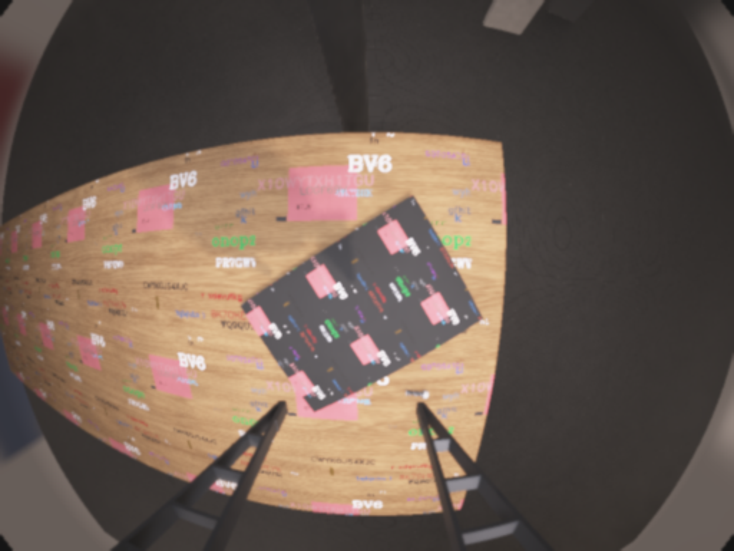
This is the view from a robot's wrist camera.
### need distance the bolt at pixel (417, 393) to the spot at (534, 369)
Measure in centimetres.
113.9

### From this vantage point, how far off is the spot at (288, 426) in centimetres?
31.1

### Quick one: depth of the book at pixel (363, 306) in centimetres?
28.0

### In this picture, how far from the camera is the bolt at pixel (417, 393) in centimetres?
29.4

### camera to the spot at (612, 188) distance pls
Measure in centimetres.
100.4

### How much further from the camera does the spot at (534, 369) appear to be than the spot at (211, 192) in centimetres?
82.4

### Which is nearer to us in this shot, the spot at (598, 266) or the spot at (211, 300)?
spot at (211, 300)

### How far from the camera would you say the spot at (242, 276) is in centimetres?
29.3

